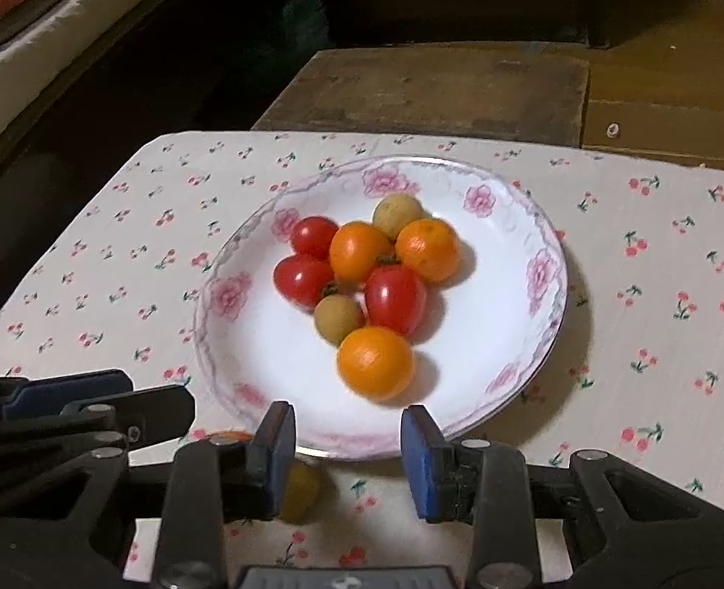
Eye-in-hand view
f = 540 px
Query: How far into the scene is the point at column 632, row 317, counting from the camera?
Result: Approx. 25.1cm.
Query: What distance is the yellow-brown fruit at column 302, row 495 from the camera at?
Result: Approx. 21.9cm.
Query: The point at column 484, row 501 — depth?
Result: Approx. 7.8cm.
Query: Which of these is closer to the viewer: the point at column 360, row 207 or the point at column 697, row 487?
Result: The point at column 697, row 487.
